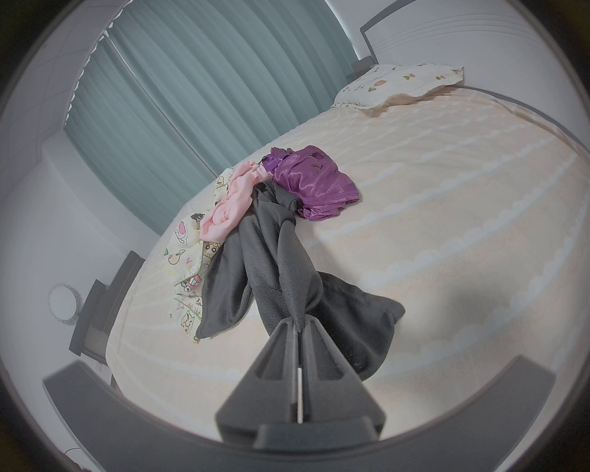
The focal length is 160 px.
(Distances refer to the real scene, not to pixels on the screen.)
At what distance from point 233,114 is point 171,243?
141.4cm

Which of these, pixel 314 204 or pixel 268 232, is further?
pixel 314 204

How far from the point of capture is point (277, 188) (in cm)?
25.5

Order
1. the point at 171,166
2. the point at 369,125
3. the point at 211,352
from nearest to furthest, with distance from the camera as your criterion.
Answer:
the point at 211,352, the point at 369,125, the point at 171,166

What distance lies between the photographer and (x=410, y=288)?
0.377 feet

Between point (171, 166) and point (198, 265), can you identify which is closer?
point (198, 265)

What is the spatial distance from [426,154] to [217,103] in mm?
1600

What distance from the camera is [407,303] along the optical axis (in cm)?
10.9

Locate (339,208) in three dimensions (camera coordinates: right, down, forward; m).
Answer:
(0.064, -0.039, 0.219)

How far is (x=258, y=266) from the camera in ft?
0.52

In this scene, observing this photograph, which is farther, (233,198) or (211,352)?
(233,198)

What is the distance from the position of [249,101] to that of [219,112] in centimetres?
28.6

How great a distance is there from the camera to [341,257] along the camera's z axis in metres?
0.17

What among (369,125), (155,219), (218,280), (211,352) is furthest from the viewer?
(155,219)

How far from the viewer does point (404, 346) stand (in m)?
0.09

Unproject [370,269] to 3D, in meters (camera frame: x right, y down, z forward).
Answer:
(0.075, 0.033, 0.146)

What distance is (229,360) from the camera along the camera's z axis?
153 millimetres

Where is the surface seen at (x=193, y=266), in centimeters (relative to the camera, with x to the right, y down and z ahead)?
(-18.0, 5.4, 25.2)

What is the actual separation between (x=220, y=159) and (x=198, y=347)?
167.8cm

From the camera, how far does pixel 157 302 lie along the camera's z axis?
13.98 inches

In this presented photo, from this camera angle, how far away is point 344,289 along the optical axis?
13.7 centimetres

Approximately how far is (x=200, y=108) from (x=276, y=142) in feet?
3.10

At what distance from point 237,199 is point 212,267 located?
128 mm
